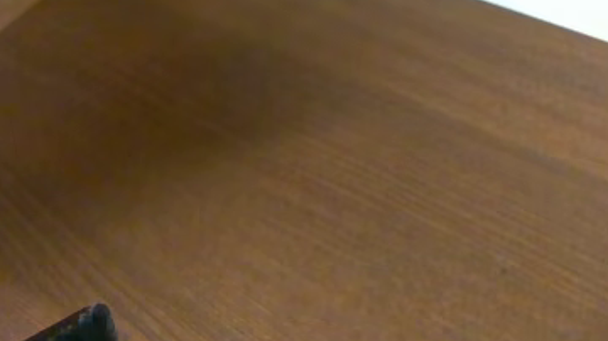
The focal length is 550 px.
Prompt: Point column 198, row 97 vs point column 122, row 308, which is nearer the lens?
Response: I'd say point column 122, row 308.

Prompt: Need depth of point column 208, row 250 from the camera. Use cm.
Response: I'd estimate 42.3cm.

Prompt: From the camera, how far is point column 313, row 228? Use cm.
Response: Looks like 41.9cm.

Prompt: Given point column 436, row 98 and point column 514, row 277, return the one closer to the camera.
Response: Point column 514, row 277 sits closer.

